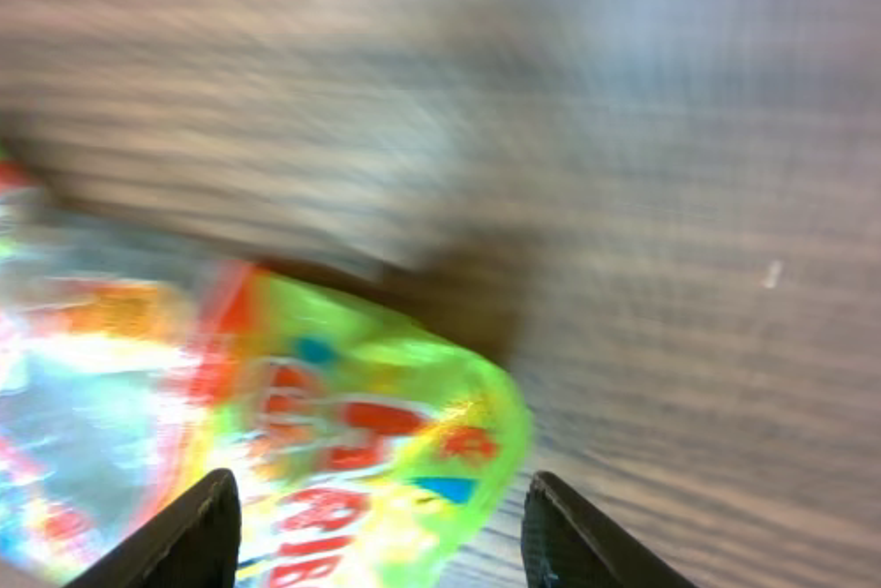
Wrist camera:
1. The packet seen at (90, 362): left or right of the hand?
left
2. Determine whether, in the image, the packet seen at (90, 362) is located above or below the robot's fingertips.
above
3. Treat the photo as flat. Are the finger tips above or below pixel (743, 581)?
above
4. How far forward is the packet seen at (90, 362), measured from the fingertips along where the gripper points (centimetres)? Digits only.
5.6
